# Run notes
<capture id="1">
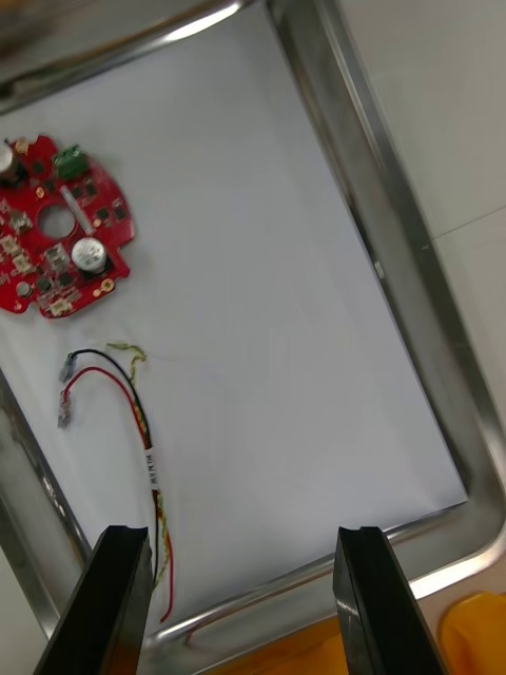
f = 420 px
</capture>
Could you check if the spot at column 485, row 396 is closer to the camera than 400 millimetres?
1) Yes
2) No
1
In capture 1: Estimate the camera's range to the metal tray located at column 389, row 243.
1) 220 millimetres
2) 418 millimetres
1
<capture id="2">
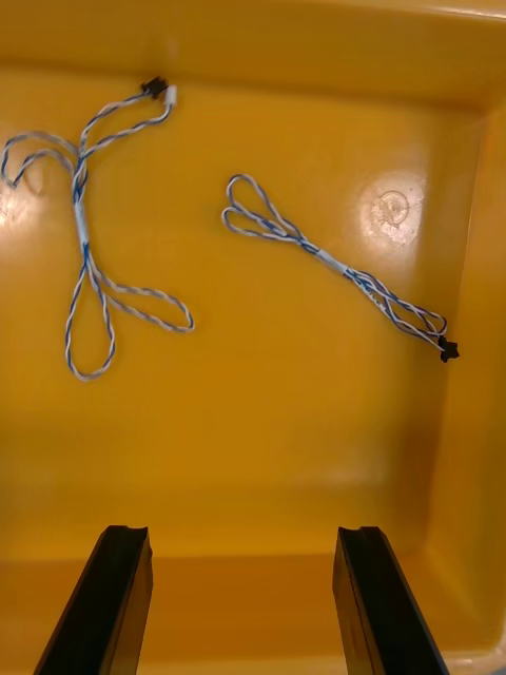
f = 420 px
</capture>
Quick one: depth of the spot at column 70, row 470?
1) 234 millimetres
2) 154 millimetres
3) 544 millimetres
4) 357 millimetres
1
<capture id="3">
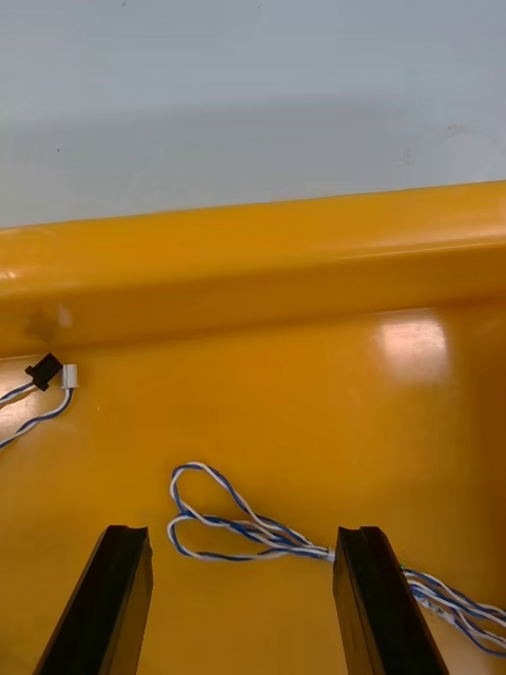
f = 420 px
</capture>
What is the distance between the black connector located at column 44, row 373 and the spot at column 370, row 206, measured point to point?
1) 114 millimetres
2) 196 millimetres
1
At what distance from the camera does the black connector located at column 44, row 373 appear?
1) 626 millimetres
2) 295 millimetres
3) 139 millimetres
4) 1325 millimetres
3
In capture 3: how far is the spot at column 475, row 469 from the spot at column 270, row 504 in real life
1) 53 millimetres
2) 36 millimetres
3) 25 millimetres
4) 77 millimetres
4
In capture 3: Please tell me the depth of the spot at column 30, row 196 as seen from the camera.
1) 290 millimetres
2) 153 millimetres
2
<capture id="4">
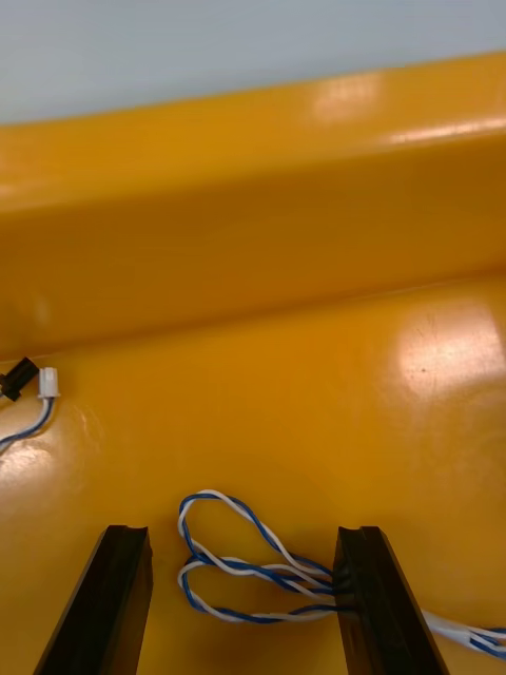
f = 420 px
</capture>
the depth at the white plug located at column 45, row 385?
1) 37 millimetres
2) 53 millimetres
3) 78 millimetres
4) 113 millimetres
4
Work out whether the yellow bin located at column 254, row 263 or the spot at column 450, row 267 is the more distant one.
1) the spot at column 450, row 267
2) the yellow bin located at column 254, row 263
1
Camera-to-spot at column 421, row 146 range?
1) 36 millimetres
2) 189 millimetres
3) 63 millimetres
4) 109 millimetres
3
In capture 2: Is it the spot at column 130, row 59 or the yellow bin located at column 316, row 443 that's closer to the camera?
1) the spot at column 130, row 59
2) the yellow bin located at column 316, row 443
1
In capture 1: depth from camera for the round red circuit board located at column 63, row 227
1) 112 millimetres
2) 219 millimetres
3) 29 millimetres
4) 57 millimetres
2
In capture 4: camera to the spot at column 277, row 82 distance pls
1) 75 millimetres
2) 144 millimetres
2
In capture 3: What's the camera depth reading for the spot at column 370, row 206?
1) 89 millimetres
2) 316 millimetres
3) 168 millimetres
1
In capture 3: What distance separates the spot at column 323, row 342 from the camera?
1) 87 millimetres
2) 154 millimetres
2
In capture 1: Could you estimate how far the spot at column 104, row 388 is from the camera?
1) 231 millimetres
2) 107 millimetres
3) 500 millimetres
1
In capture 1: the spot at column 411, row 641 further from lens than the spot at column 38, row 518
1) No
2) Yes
1
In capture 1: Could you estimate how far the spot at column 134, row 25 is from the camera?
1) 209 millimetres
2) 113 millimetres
1
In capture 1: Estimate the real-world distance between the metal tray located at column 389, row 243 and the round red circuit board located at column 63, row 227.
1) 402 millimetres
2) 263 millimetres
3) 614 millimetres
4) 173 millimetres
4
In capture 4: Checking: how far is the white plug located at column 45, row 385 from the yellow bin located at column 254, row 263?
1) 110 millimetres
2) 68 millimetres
2
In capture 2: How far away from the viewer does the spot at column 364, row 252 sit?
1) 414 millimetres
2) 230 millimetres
2
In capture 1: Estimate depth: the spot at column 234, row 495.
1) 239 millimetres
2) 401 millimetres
1
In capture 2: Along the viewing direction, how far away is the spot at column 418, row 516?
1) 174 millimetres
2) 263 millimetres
2
